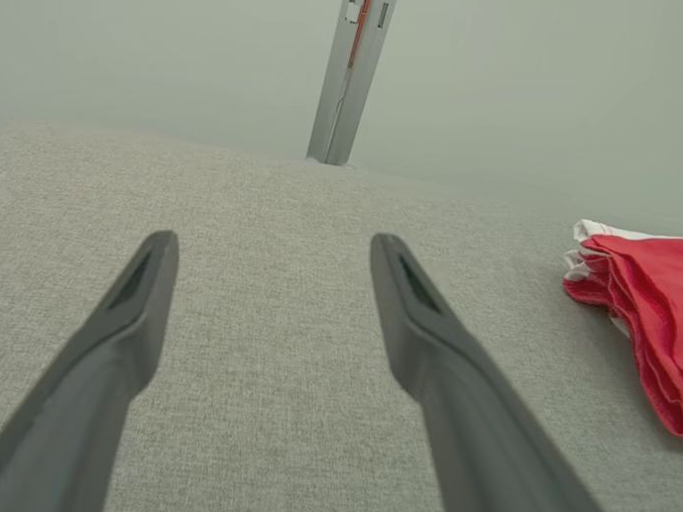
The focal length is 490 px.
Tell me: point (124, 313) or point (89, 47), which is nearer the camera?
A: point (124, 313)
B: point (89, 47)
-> A: point (124, 313)
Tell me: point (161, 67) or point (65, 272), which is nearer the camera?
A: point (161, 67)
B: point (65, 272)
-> B: point (65, 272)
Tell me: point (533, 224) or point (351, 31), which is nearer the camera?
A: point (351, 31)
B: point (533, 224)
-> B: point (533, 224)
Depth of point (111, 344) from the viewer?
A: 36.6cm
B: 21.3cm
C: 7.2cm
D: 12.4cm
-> C: 7.2cm
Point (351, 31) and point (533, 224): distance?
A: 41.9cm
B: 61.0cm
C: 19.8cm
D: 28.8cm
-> A: 41.9cm
